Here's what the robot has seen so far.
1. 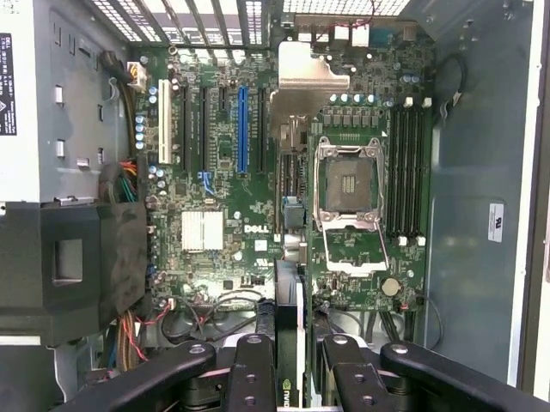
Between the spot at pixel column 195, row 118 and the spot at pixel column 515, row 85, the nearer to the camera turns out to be the spot at pixel column 515, row 85.
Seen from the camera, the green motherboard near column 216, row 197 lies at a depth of 0.368 m.
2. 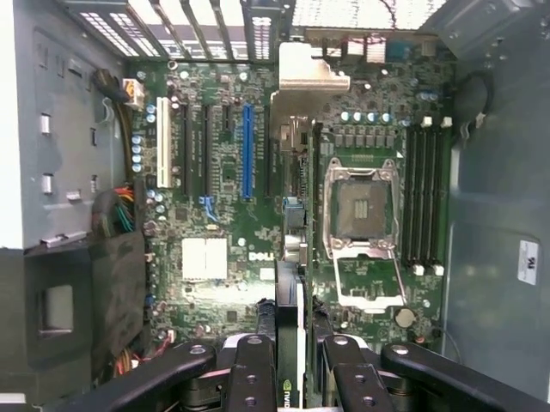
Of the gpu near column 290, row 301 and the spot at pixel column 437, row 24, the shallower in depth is the gpu near column 290, row 301.
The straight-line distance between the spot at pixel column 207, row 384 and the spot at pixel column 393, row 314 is 0.308 m.
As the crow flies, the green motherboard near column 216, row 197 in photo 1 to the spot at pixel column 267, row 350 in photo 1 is 0.282 m.
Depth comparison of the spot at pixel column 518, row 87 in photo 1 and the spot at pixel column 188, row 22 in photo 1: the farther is the spot at pixel column 188, row 22 in photo 1.
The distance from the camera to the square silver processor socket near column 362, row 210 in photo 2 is 0.345 m.
